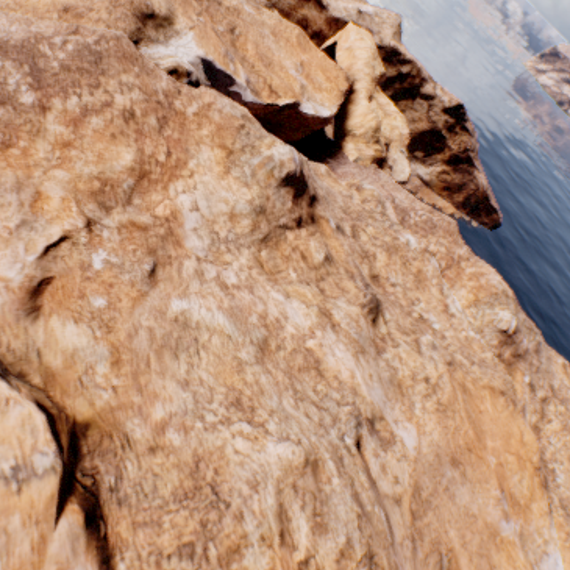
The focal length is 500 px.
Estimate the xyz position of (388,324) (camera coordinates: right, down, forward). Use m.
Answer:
(5.41, 1.84, 29.06)

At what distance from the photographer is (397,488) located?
22.8 meters

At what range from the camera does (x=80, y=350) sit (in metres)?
16.3

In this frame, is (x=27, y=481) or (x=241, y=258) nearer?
(x=27, y=481)

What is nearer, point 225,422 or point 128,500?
point 128,500

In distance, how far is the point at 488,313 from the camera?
45.2m

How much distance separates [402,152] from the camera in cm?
5400

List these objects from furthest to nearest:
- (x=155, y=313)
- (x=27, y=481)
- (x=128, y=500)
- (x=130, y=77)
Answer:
(x=130, y=77) → (x=155, y=313) → (x=128, y=500) → (x=27, y=481)

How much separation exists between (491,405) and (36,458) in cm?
2358

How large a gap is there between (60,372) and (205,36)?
23013 millimetres

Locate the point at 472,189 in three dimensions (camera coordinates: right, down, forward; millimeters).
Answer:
(25614, -13867, 72426)

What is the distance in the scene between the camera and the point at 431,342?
29.2 m

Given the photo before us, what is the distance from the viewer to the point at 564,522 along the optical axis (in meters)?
40.9

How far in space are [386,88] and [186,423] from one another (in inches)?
2244

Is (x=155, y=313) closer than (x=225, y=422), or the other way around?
(x=225, y=422)

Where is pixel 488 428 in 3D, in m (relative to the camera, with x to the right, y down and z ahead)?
(9.96, 6.86, 28.53)

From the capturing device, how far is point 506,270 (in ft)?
242

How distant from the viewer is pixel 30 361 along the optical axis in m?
15.1

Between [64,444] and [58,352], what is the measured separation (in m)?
2.98

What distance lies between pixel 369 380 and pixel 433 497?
5243 millimetres

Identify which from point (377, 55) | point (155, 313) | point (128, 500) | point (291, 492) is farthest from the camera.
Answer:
point (377, 55)

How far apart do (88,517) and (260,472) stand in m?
5.24

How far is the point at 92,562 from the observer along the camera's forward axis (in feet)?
45.2
